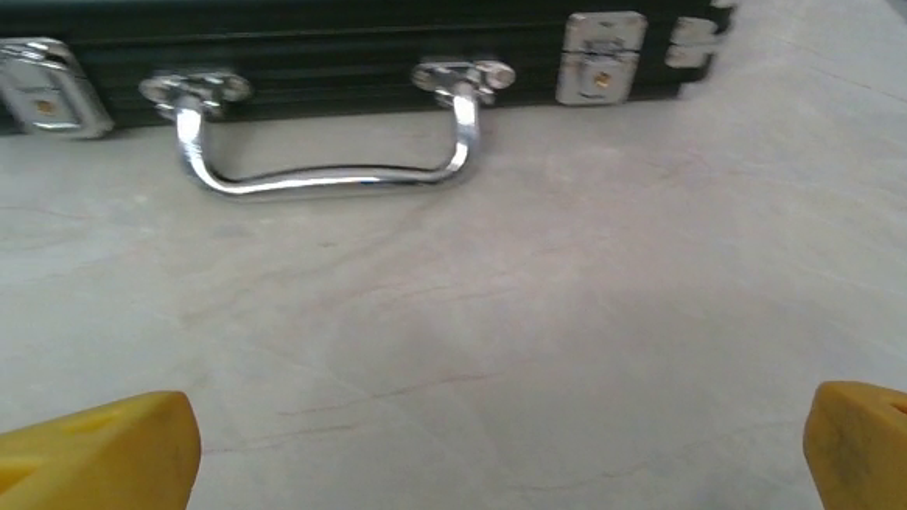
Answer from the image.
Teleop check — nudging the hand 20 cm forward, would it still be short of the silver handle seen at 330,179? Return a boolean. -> False
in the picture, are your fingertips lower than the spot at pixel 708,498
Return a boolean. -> False
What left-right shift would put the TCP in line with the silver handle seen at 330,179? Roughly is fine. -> Left 6 cm
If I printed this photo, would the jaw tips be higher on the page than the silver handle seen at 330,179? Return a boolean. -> False
